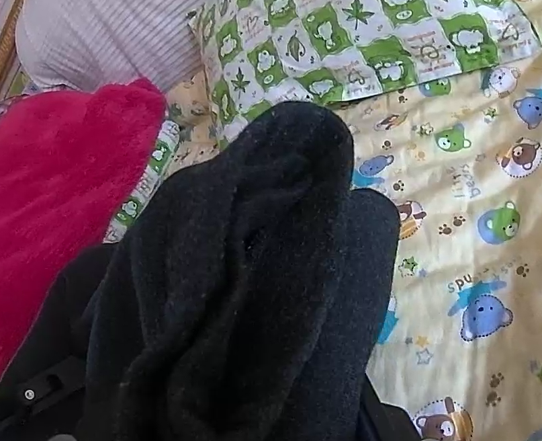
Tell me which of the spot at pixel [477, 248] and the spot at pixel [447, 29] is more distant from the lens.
As for the spot at pixel [477, 248] and the spot at pixel [447, 29], the farther away is the spot at pixel [447, 29].
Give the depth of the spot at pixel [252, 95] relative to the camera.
The depth of the spot at pixel [252, 95] is 40.0 centimetres.
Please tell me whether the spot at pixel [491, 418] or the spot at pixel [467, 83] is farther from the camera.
For the spot at pixel [491, 418] versus the spot at pixel [467, 83], the deeper object is the spot at pixel [467, 83].
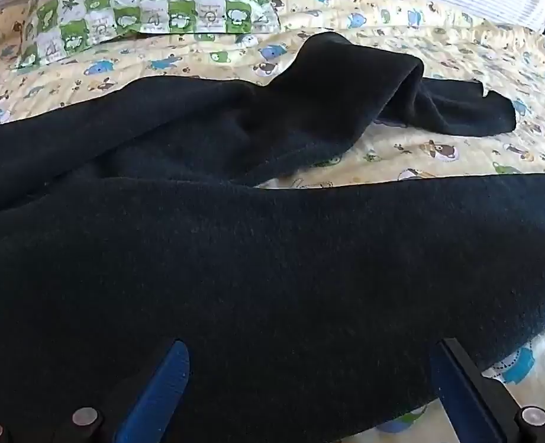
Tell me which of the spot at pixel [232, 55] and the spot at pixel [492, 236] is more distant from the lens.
As for the spot at pixel [232, 55] and the spot at pixel [492, 236], the farther away is the spot at pixel [232, 55].
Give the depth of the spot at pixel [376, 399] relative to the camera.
The depth of the spot at pixel [376, 399] is 12.6 centimetres.
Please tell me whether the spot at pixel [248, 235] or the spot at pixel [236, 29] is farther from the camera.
For the spot at pixel [248, 235] versus the spot at pixel [236, 29], the deeper object is the spot at pixel [236, 29].
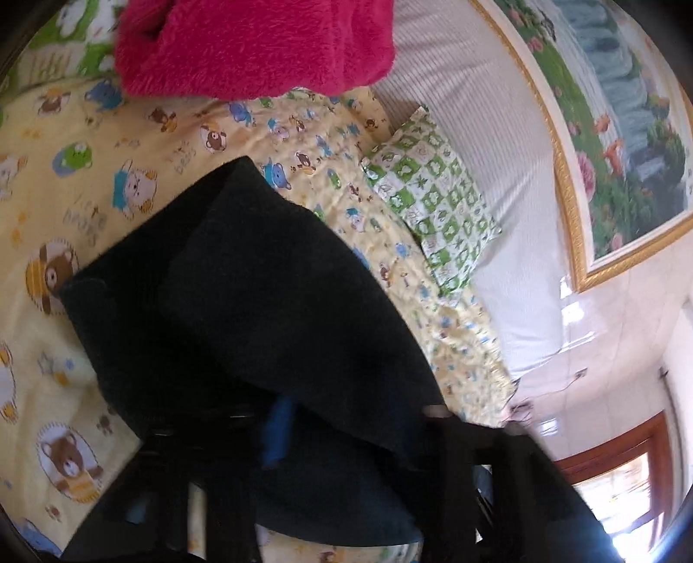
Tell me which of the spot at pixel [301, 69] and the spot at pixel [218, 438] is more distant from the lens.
As for the spot at pixel [301, 69] and the spot at pixel [218, 438], the farther away is the spot at pixel [301, 69].
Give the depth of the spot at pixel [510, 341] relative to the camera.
The depth of the spot at pixel [510, 341] is 75.2 centimetres.
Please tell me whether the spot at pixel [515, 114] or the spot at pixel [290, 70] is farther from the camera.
For the spot at pixel [515, 114] versus the spot at pixel [290, 70], the deeper object is the spot at pixel [515, 114].
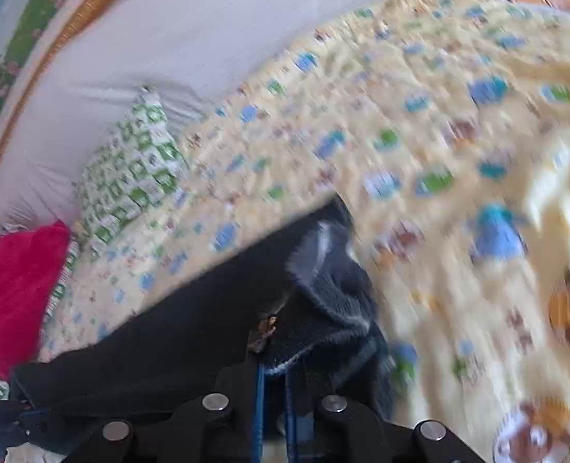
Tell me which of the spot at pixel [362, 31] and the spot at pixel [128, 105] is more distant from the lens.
As for the spot at pixel [362, 31] and the spot at pixel [128, 105], the farther away is the spot at pixel [128, 105].
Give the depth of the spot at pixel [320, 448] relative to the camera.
The depth of the spot at pixel [320, 448] is 6.4 centimetres.
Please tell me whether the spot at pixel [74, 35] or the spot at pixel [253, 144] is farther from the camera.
For the spot at pixel [74, 35] versus the spot at pixel [253, 144], the deeper object is the spot at pixel [74, 35].
